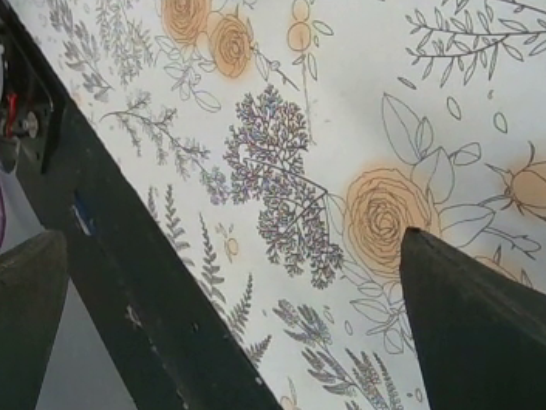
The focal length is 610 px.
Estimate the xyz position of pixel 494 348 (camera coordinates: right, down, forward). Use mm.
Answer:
(35, 22, 98)

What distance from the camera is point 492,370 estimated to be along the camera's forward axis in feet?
0.33

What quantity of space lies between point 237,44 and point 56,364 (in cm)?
34.5

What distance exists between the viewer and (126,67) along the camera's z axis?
331mm

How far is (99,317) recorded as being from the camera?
1.338 feet

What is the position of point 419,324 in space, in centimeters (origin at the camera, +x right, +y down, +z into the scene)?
(3.2, 2.6, 13.8)

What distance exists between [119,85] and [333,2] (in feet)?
0.55

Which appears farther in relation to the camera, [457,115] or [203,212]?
[203,212]

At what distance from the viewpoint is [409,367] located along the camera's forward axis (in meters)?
0.22

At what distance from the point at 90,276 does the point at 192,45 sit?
198mm

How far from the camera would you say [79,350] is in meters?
0.45

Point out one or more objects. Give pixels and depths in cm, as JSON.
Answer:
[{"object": "pale fern-printed countertop", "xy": [517, 20], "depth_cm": 16.7}]

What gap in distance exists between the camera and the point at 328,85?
0.728 ft

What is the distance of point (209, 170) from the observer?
28.7 cm

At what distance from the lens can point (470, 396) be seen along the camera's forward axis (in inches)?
4.29

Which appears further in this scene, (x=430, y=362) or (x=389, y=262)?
(x=389, y=262)

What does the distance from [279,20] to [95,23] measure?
164mm

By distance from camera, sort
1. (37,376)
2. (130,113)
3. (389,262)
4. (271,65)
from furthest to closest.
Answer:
(130,113) > (271,65) > (389,262) > (37,376)
